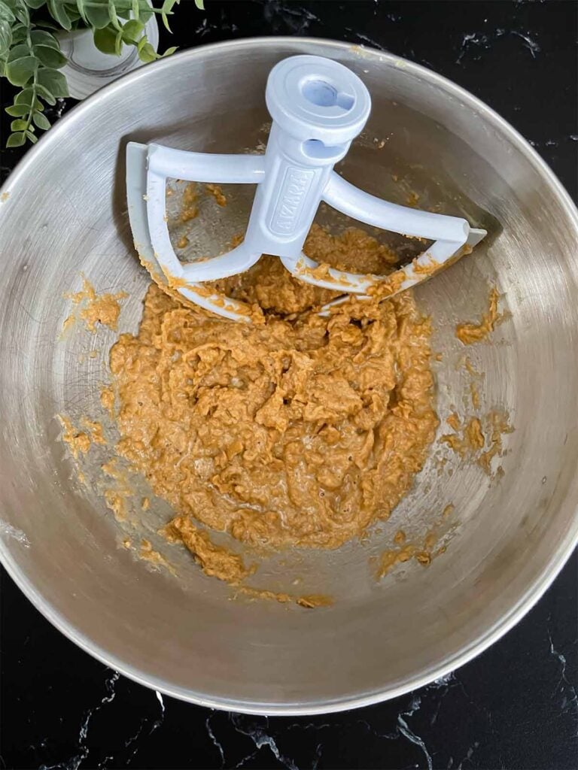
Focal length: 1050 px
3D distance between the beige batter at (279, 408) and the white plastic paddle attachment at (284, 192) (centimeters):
10.3
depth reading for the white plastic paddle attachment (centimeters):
39.0
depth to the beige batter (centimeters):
45.2
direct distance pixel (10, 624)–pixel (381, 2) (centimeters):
32.4
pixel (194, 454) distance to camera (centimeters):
45.5
